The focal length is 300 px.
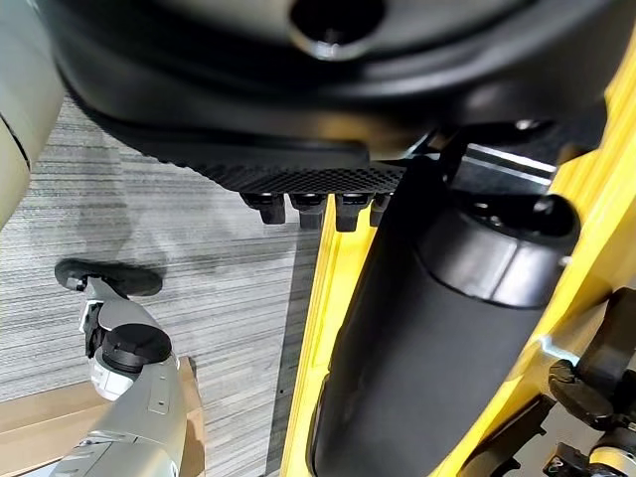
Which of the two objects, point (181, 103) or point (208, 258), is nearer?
point (181, 103)

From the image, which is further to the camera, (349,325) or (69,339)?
(69,339)

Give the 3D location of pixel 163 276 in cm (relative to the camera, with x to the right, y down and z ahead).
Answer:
(-37.7, 5.0, 66.4)

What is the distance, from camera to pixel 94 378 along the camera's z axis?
14.77 inches

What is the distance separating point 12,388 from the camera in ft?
2.01

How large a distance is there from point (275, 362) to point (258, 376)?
6.6cm

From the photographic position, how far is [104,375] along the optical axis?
36.7 centimetres

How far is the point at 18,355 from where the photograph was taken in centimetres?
59.5

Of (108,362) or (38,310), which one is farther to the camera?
(38,310)

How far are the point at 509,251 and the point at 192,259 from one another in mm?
723

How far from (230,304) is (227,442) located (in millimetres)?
559

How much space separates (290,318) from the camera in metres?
0.91

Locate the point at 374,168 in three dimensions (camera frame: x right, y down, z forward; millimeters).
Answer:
(11, -23, 80)

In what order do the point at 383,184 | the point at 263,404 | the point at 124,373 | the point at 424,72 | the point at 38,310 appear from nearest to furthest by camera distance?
the point at 424,72 → the point at 383,184 → the point at 124,373 → the point at 38,310 → the point at 263,404

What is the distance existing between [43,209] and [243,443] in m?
0.94

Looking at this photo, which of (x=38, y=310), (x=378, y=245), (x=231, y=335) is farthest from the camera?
(x=231, y=335)

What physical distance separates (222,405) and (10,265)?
0.64 meters

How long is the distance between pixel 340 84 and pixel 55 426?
878 millimetres

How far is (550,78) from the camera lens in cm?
4.1

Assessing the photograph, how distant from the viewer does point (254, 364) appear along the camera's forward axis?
919 millimetres

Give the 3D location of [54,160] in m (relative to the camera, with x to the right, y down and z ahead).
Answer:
(-0.471, -0.158, 0.500)

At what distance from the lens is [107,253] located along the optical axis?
591 millimetres

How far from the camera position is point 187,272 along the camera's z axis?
68.8 centimetres
